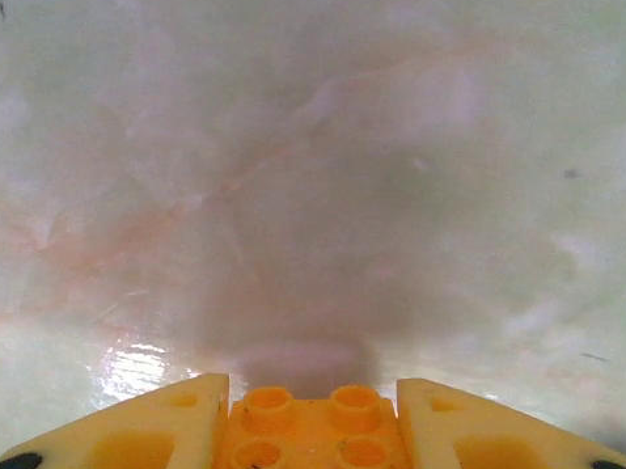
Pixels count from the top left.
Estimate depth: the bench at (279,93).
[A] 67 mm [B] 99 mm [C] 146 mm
B
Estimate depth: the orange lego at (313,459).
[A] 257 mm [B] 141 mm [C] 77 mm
C
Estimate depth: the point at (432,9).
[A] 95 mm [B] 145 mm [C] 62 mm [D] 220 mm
A
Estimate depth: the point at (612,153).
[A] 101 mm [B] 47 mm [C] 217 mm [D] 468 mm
A
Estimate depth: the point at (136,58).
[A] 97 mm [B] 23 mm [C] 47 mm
A
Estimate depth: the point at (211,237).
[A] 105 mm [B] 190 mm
A
